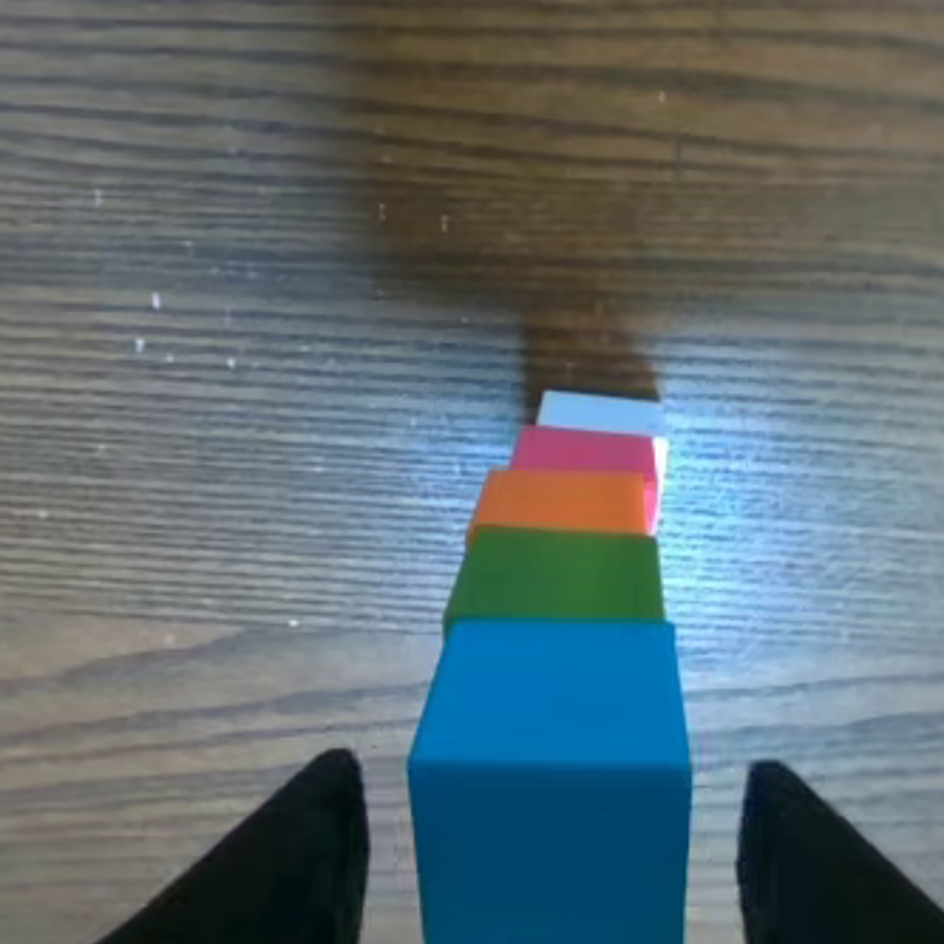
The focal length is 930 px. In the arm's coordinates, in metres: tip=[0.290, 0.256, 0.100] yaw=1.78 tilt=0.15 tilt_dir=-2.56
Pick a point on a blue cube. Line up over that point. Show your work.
Blue cube: at (554, 823)
Spot straight below the gripper: (551, 804)
Error right in the image ≈ 0.000 m
Error up in the image ≈ 0.007 m, ignoring height (the point only appears below the landing spot because of the viewpoint)
Image right, in the arm's axes = (cos(yaw), sin(yaw)) = (cos(1.78), sin(1.78)) = (-0.208, 0.978)
Image up, in the arm's axes = (-sin(yaw), cos(yaw)) = (-0.978, -0.208)
Move = error right * image right + error up * image up = 0.000 * (-0.208, 0.978) + 0.007 * (-0.978, -0.208) = (-0.007, -0.001) m
New position = tip + move = (0.290, 0.256) + (-0.007, -0.001) = (0.283, 0.255) m
Distance to move = sqrt((-0.007)^2 + (-0.001)^2) = 0.007 m
Already lined up (within 0.02 m)? 0.007 < 0.02, so yes
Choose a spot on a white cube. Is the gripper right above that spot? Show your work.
White cube: at (599, 418)
Spot straight below the gripper: (551, 804)
Error right in the image ≈ 0.001 m
Error up in the image ≈ 0.016 m
Image right, in the arm's axes = (cos(yaw), sin(yaw)) = (cos(1.78), sin(1.78)) = (-0.208, 0.978)
Image up, in the arm's axes = (-sin(yaw), cos(yaw)) = (-0.978, -0.208)
Move = error right * image right + error up * image up = 0.001 * (-0.208, 0.978) + 0.016 * (-0.978, -0.208) = (-0.016, -0.002) m
New position = tip + move = (0.290, 0.256) + (-0.016, -0.002) = (0.274, 0.254) m
Distance to move = sqrt((-0.016)^2 + (-0.002)^2) = 0.016 m
Lined up (within 0.02 m)? 0.016 < 0.02, so yes
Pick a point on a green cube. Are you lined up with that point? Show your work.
Green cube: at (554, 579)
Spot straight below the gripper: (551, 804)
Error right in the image ≈ -0.002 m
Error up in the image ≈ 0.016 m
Image right, in the arm's axes = (cos(yaw), sin(yaw)) = (cos(1.78), sin(1.78)) = (-0.208, 0.978)
Image up, in the arm's axes = (-sin(yaw), cos(yaw)) = (-0.978, -0.208)
Move = error right * image right + error up * image up = -0.002 * (-0.208, 0.978) + 0.016 * (-0.978, -0.208) = (-0.015, -0.005) m
New position = tip + move = (0.290, 0.256) + (-0.015, -0.005) = (0.275, 0.251) m
Distance to move = sqrt((-0.015)^2 + (-0.005)^2) = 0.016 m
Lined up (within 0.02 m)? 0.016 < 0.02, so yes
